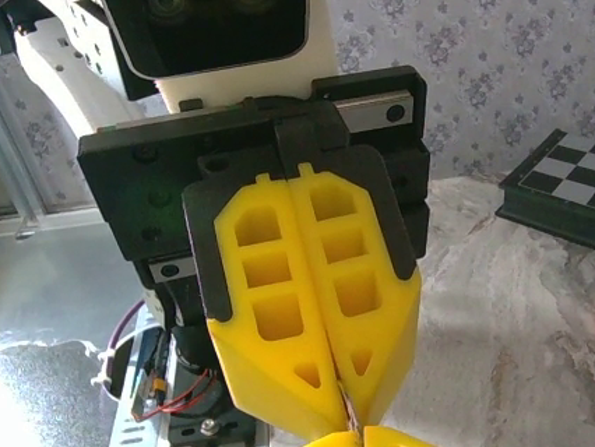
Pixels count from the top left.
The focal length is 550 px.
Camera-to-point (2, 419) range in inches?
approx. 19.2 in
I need to know which is nearer the camera, point (76, 433) or point (509, 141).
point (76, 433)
Estimate the real-world distance between point (388, 204) and point (55, 257). Give it in inches.
approx. 24.7 in
How much distance lies between point (76, 433) and point (509, 141), point to point in inches?
approx. 25.4 in
Point (303, 207) or point (84, 35), farther from camera?
point (84, 35)
What's the camera depth reading for point (388, 204) in inches?
approx. 5.4 in
